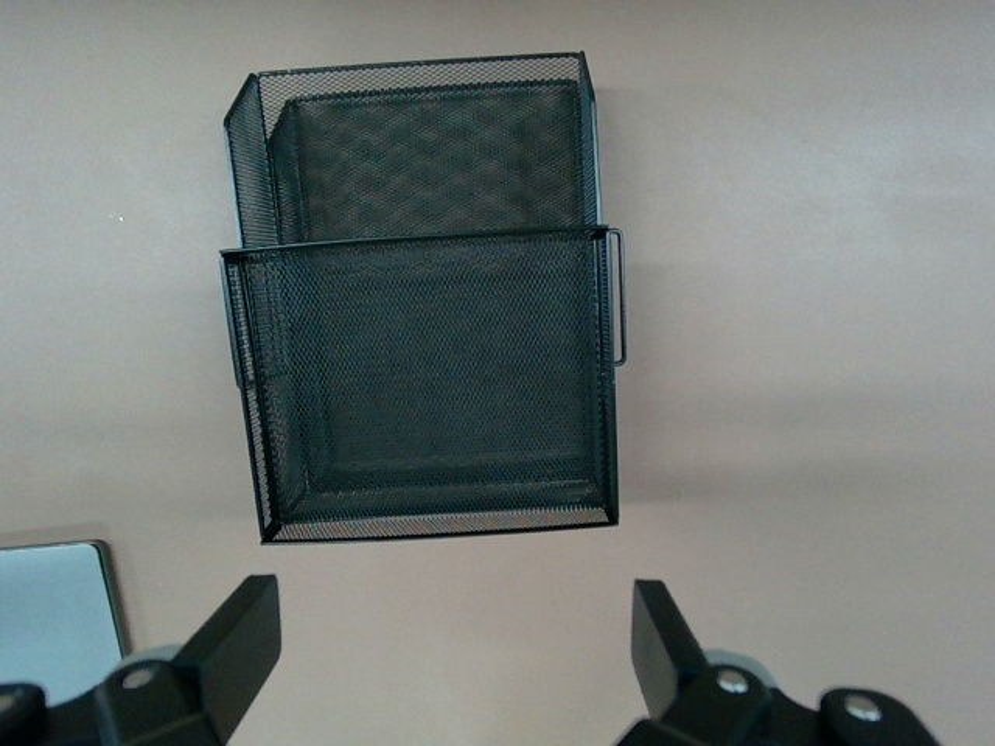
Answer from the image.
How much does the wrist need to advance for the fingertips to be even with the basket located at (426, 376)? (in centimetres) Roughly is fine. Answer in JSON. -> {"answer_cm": 38}
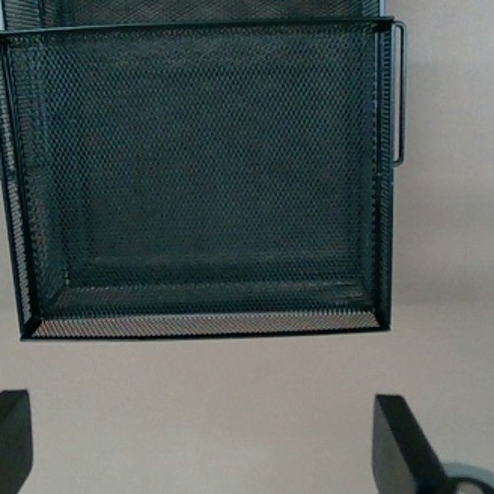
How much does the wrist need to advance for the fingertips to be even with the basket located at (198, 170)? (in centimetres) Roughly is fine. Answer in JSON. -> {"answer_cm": 35}
